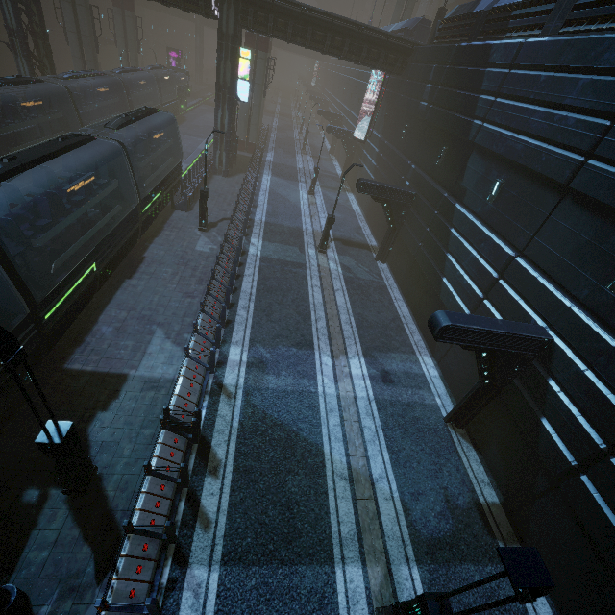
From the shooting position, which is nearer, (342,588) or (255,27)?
(342,588)

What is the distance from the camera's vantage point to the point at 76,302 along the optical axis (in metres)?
11.1

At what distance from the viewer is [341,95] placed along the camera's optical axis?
46094 millimetres

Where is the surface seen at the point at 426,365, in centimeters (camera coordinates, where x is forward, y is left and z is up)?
(1416, -546, -268)

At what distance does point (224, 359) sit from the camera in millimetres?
11758

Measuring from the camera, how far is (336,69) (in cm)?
5238

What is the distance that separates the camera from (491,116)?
12859 millimetres

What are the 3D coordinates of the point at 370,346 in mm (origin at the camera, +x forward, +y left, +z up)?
(14289, -2925, -1808)

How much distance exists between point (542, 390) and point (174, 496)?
418 inches

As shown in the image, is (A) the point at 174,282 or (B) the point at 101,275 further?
(A) the point at 174,282

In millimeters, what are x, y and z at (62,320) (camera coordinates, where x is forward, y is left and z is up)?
(10508, 8357, -443)

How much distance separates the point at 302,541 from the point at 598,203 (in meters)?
11.9

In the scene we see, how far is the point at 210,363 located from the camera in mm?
10766

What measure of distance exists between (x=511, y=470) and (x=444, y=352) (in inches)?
206

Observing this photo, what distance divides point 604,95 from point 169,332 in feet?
51.6

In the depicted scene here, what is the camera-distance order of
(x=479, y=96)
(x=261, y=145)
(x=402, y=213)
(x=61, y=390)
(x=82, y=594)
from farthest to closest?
(x=261, y=145), (x=402, y=213), (x=479, y=96), (x=61, y=390), (x=82, y=594)

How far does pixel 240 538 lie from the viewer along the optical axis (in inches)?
301

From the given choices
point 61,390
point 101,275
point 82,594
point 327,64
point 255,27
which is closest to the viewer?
point 82,594

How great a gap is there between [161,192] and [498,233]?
58.8ft

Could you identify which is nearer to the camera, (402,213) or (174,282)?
(174,282)

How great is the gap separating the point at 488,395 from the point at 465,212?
7906 millimetres

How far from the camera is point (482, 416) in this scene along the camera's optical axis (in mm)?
11297

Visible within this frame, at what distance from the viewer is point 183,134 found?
1516 inches
